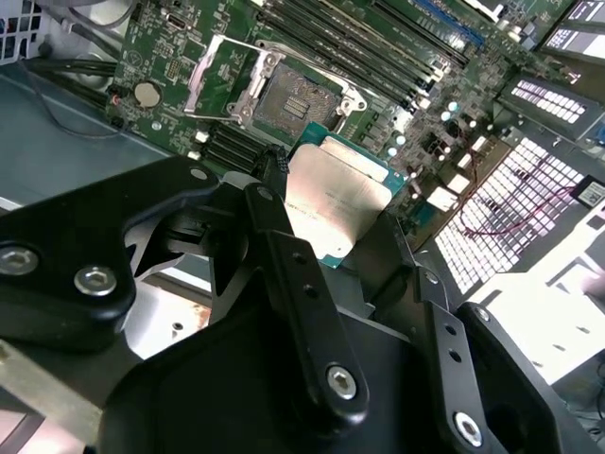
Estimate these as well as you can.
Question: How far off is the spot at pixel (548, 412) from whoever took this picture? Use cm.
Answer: Around 8.3cm.

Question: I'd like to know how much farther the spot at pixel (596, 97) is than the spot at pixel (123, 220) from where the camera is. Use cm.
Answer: Estimated 13.8cm.

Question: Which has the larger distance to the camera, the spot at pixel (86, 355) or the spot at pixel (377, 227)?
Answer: The spot at pixel (377, 227).

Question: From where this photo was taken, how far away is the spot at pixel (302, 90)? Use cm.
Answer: The camera is 30.8cm from the spot at pixel (302, 90).

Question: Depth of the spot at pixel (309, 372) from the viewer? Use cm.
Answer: Its depth is about 6.3cm.

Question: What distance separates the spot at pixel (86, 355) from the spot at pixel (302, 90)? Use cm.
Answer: That's roughly 28.0cm.

